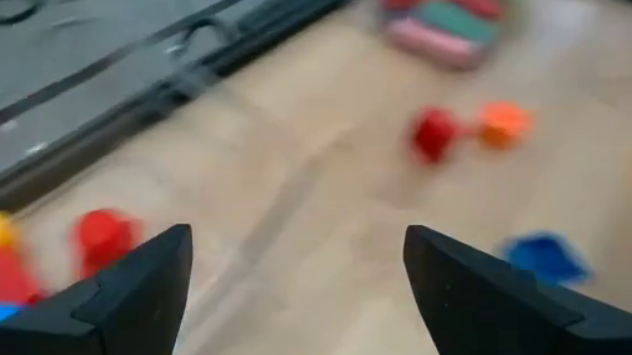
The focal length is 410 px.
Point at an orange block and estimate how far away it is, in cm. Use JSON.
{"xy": [505, 123], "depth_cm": 31.8}
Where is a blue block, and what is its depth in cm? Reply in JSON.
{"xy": [541, 254], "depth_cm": 24.7}
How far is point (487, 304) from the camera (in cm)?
7.3
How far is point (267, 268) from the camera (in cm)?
25.3
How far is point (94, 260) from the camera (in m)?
0.195
